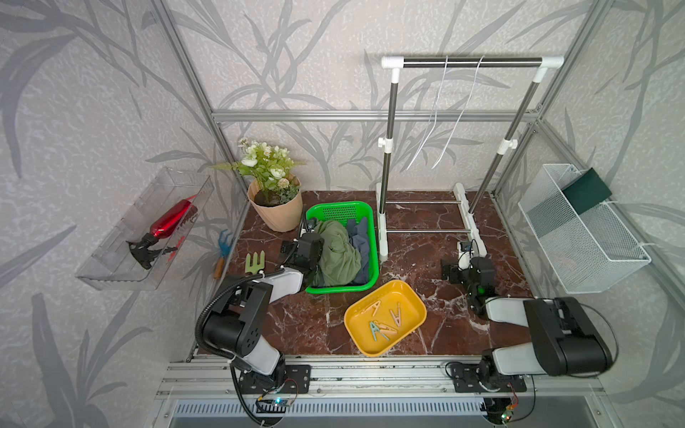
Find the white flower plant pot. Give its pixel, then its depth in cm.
(273, 183), 96.8 cm
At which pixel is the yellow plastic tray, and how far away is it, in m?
(386, 313), 0.864 m
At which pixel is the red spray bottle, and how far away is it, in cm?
(175, 217), 68.6 cm
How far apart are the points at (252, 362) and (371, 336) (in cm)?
38.4
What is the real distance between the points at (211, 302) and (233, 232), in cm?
76.8
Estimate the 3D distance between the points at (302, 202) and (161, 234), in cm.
49.6
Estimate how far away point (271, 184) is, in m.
0.971
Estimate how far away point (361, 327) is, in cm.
84.1
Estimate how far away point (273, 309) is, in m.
0.885
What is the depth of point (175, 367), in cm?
77.8
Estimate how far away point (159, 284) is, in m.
0.589
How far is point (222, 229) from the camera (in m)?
1.079
